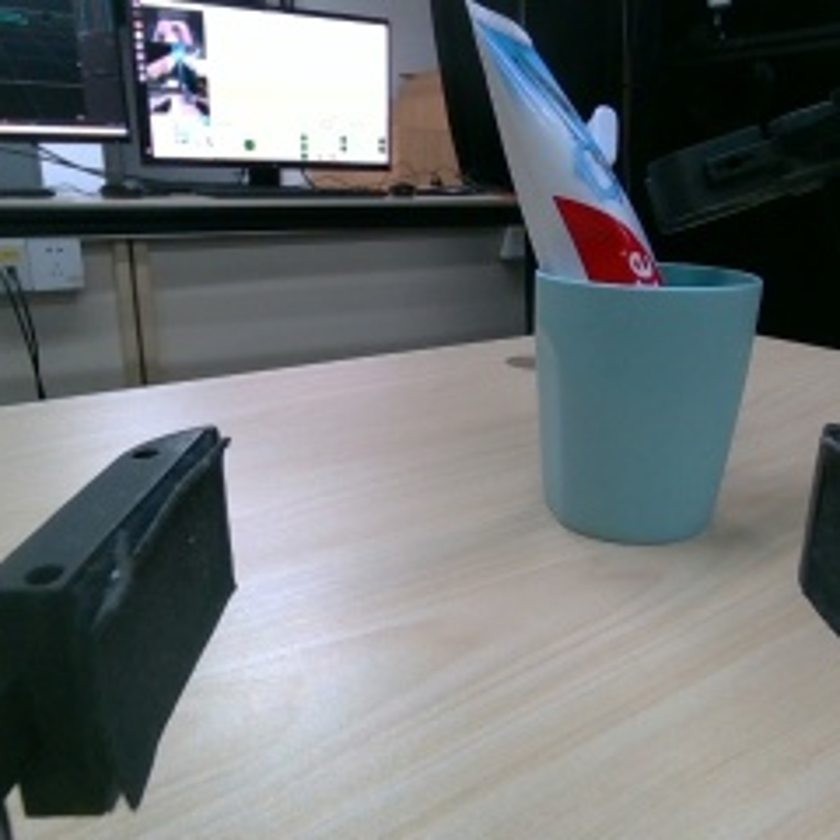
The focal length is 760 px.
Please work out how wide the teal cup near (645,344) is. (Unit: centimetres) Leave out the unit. 7
